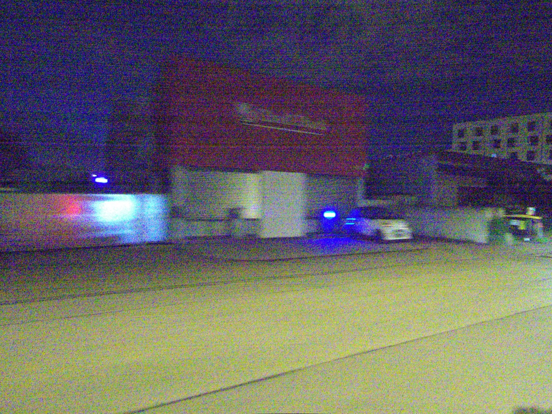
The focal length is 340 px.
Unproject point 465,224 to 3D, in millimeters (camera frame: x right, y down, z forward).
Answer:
(9342, 816, 16263)

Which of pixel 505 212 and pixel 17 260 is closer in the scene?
pixel 17 260

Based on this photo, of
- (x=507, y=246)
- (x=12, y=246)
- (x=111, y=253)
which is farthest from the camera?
(x=507, y=246)

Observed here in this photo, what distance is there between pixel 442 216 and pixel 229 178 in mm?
11169

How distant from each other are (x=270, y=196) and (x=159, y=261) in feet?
25.1

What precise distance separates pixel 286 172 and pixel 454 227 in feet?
29.4

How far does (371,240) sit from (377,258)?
463cm

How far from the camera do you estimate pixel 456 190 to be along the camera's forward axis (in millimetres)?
30549

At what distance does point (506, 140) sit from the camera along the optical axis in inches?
2704

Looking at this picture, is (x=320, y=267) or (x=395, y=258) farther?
(x=395, y=258)

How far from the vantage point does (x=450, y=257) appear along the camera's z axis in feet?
33.9

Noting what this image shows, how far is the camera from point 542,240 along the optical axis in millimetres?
15808

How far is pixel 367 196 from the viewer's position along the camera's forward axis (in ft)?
73.6

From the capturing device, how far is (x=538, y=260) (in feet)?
33.1

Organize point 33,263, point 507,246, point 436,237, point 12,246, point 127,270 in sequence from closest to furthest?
point 127,270 < point 33,263 < point 12,246 < point 507,246 < point 436,237

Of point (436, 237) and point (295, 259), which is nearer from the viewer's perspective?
point (295, 259)

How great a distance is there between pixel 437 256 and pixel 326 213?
681cm

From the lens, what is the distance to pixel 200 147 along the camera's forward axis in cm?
1418

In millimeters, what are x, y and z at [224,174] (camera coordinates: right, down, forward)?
(-2230, -1361, 14948)

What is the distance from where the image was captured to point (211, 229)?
48.8 feet

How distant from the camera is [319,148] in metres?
16.9

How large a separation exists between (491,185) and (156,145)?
3341 centimetres

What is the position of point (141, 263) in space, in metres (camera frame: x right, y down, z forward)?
(-3.40, 1.38, 8.83)
